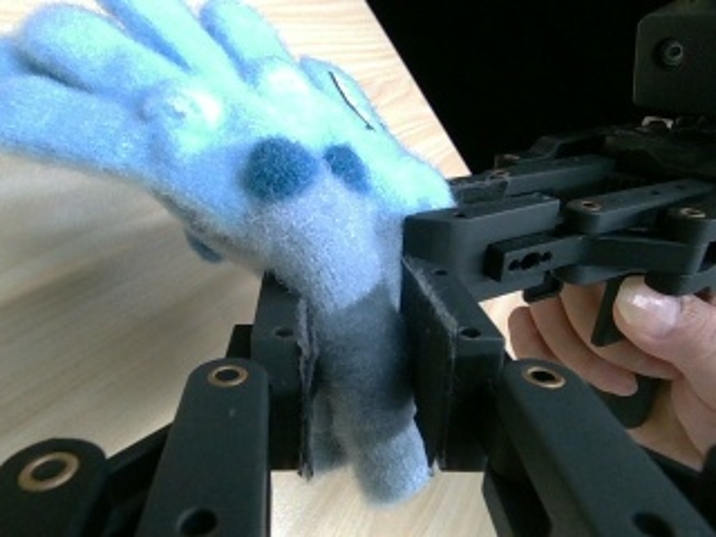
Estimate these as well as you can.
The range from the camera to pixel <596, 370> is 7.3 in.
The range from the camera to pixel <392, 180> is 4.1 in.
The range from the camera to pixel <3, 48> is 3.3 in.
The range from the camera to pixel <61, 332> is 5.4 in.
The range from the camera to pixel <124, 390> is 5.7 in.
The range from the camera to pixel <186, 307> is 6.8 in.
